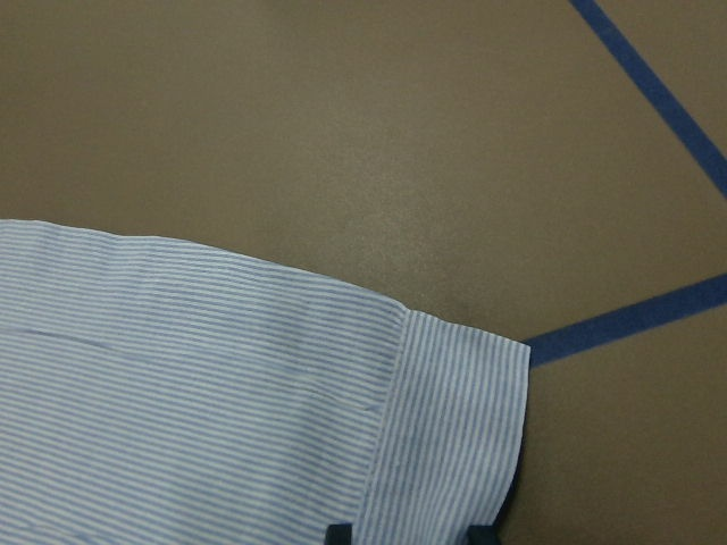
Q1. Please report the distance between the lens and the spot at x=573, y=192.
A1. 206 mm

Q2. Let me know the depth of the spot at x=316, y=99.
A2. 258 mm

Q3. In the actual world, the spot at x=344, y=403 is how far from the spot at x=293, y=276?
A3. 57 mm

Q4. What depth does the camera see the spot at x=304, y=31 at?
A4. 284 mm

